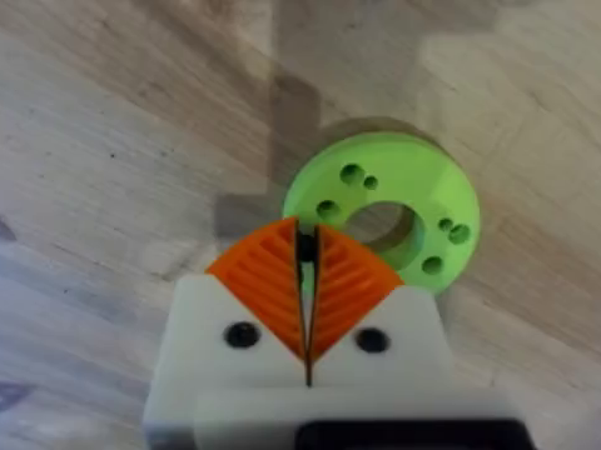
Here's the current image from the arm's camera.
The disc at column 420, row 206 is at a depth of 0.207 m.
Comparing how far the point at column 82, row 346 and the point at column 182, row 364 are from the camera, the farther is the point at column 82, row 346.
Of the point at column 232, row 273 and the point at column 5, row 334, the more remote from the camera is the point at column 5, row 334.
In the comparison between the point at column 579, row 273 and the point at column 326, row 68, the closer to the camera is the point at column 326, row 68.
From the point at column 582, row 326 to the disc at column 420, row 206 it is 0.133 m.
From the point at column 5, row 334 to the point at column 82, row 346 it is 0.038 m.
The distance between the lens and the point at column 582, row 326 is 0.258 m.
